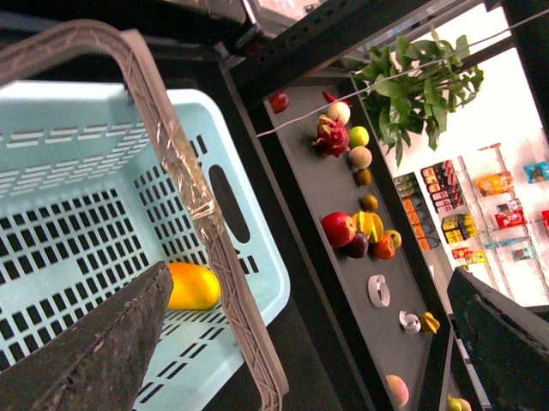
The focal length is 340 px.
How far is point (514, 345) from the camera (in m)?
0.075
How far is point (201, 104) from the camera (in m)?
0.423
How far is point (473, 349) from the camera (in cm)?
8.9
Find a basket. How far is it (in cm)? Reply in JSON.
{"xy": [94, 210], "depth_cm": 47.4}
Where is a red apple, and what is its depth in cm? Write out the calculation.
Location: (338, 224)
Opposite edges: (333, 213), (346, 244)
Span in pixels = √((346 - 333)² + (244 - 213)²) = 34 px
Physical span ≈ 9.7 cm
Distance from the camera = focal length · physical span / span in pixels = 340 · 9.7 / 34 = 97.0 cm
